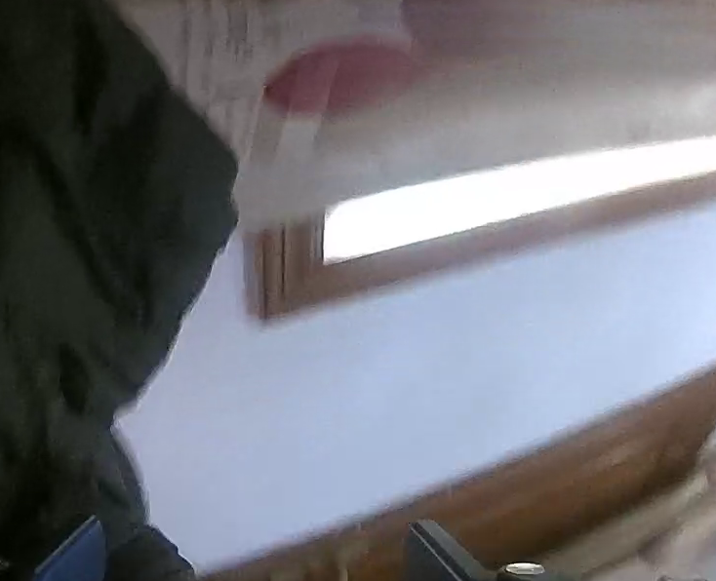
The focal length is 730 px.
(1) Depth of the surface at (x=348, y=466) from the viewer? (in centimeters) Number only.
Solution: 100.9
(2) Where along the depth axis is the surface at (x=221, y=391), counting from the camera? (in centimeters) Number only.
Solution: 78.7
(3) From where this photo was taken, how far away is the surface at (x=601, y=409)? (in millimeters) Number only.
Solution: 1282
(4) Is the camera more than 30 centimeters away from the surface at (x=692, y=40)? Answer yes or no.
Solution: Yes.
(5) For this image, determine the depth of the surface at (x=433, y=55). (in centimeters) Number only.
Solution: 54.4
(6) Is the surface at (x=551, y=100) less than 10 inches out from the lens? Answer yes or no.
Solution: No.
